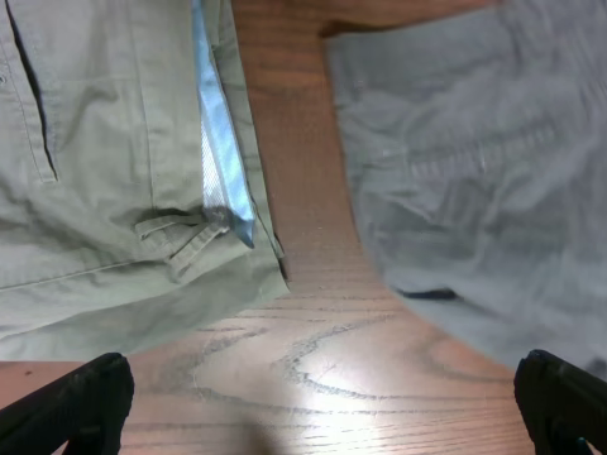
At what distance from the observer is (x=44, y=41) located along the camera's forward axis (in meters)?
0.264

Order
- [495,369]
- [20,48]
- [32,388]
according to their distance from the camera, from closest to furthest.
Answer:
1. [20,48]
2. [32,388]
3. [495,369]

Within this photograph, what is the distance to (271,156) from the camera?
0.320 m

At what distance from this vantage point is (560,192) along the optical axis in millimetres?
339

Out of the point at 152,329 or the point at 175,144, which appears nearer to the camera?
the point at 175,144

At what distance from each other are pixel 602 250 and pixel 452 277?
141mm

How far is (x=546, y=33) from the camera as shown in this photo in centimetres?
32.5

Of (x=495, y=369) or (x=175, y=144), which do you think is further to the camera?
(x=495, y=369)

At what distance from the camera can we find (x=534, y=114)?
331mm

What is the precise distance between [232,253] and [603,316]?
1.093 ft

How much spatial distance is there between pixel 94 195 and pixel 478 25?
1.038ft

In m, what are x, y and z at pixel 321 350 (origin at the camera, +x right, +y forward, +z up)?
(0.016, 0.338, -0.102)

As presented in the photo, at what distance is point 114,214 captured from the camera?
0.284 metres

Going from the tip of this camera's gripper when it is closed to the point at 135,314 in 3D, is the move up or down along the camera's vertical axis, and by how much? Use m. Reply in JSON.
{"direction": "down", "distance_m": 0.030}

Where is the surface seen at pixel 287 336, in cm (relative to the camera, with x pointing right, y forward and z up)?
(-1.2, 33.5, -8.9)

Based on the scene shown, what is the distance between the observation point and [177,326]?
309 mm

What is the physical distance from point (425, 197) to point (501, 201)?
0.067m

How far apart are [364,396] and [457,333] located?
9.5 cm

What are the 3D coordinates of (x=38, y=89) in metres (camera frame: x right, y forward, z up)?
(-0.174, 0.277, 0.091)

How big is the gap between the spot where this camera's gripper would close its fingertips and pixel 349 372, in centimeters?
26.4

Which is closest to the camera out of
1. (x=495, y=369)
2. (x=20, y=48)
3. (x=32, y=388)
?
(x=20, y=48)

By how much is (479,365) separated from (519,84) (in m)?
0.242

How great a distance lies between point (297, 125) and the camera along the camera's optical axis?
0.319 m

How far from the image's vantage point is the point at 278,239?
1.072 feet

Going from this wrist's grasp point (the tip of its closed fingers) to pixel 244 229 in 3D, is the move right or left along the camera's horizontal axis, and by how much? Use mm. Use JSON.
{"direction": "left", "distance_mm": 45}

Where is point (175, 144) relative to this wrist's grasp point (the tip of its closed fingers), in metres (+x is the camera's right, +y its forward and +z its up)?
(-0.092, 0.193, 0.091)

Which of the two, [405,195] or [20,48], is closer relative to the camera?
[20,48]
